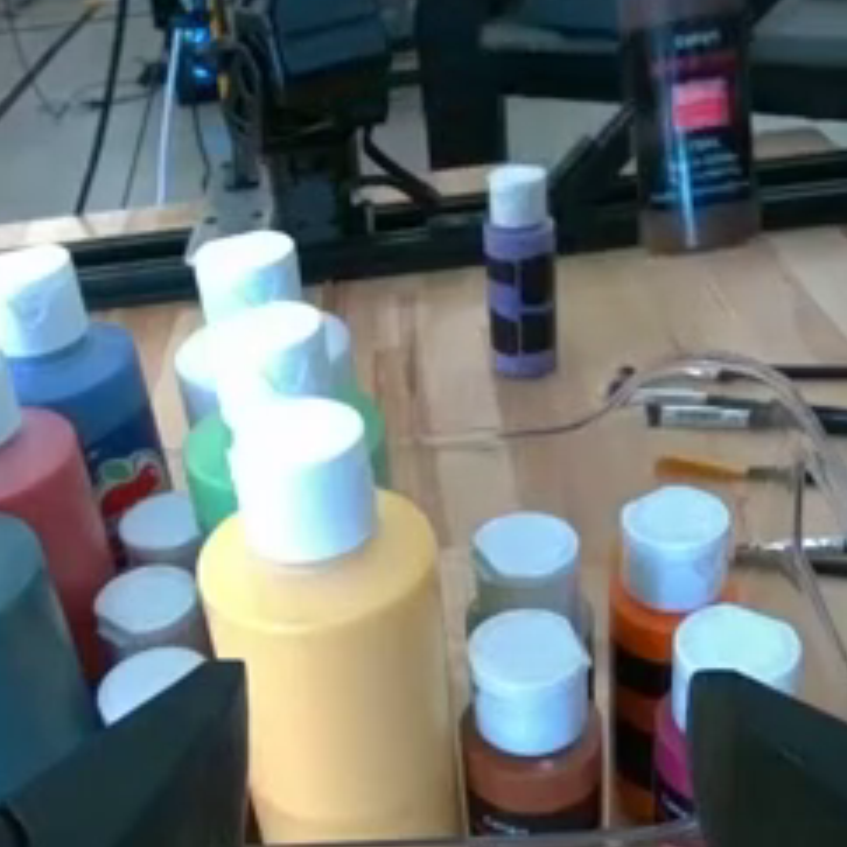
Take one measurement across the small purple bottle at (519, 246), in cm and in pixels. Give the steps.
Physical span ≈ 10.1 cm
Edge pixels: (519, 166), (519, 376)
Span in pixels = 376 - 166 = 210 px
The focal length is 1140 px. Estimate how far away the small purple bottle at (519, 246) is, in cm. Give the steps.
Depth = focal length · physical span / span in pixels = 1140 · 10.1 / 210 = 54.8 cm
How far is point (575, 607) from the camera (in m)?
0.283
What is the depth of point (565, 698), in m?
0.249
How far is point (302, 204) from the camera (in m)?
0.669
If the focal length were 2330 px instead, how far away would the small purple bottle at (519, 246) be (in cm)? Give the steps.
Depth = focal length · physical span / span in pixels = 2330 · 10.1 / 210 = 112.1 cm
